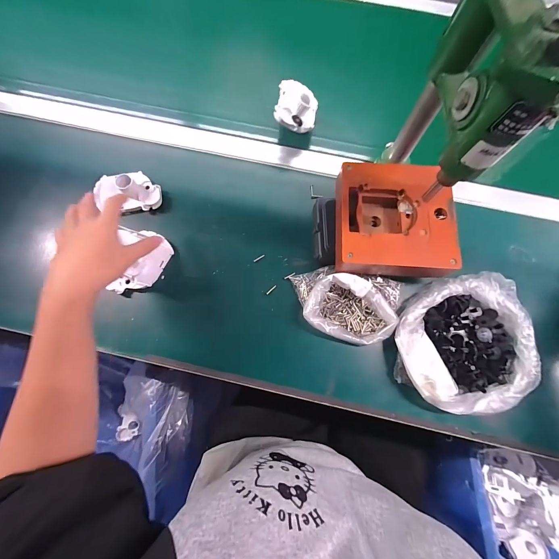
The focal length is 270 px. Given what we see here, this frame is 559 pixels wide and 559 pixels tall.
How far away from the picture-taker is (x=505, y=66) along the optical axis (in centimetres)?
17.3

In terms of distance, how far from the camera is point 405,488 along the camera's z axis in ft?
1.708

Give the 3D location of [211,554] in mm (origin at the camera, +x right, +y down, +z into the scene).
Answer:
(-46, 183, 180)

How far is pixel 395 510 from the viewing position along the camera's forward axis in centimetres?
26.7

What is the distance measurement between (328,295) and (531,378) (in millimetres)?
276

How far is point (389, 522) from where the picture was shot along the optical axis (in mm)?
254

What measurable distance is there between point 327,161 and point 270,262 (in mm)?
215

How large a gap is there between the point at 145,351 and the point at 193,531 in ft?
0.806

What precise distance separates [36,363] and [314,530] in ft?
0.943

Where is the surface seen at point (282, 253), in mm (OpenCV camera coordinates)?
(5, -40, 418)

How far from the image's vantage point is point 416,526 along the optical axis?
249 mm

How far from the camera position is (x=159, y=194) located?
16.83 inches

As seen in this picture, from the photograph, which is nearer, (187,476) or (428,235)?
(428,235)

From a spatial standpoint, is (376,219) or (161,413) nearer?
(376,219)

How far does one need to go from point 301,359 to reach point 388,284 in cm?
16.5

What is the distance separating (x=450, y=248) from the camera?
1.131 ft

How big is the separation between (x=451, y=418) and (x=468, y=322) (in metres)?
0.133

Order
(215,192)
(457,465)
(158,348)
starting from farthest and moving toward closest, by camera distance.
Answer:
(457,465) > (215,192) > (158,348)

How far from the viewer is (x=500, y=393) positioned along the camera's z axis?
0.347 meters

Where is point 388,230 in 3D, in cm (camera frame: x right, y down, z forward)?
(15.5, -6.9, 38.6)

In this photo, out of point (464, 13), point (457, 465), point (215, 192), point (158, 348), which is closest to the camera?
point (464, 13)

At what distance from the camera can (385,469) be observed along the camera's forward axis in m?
0.544

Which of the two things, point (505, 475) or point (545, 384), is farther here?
point (505, 475)
